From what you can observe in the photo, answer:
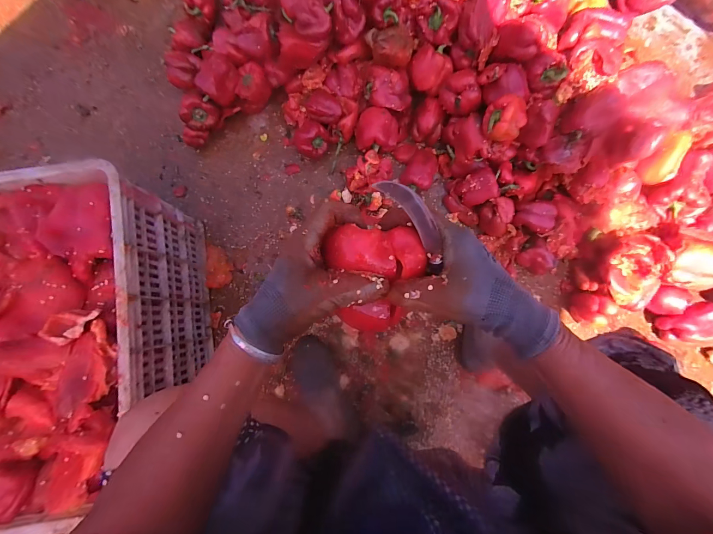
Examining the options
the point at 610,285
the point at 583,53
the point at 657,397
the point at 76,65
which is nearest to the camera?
the point at 657,397

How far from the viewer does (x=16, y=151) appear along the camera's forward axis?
0.77 meters

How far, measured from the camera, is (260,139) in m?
0.80

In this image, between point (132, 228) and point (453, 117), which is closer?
point (132, 228)

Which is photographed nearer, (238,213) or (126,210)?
(126,210)

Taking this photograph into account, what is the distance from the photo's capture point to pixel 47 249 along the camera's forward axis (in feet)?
1.47

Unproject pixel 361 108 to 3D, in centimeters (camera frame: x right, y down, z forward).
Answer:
(1.2, -39.4, 76.7)

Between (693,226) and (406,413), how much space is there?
2.470 feet

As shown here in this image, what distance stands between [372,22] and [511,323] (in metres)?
0.70

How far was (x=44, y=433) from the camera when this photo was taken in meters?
0.43

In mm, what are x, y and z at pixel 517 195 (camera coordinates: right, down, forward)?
(370, -165, 711)

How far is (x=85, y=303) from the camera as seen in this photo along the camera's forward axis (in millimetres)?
470

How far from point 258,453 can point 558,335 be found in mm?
312

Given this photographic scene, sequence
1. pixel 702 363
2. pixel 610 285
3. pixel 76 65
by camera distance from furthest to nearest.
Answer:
pixel 76 65 → pixel 702 363 → pixel 610 285

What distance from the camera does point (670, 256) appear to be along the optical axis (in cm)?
63.3

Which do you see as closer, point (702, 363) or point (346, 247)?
point (346, 247)

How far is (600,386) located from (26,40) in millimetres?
1428

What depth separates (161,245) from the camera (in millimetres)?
583

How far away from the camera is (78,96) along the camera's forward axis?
0.82m

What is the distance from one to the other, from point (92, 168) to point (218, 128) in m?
0.38

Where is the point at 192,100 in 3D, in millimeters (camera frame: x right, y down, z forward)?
(-374, -379, 703)

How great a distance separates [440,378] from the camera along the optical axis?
73.0 cm

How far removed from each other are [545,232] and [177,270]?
2.645 ft
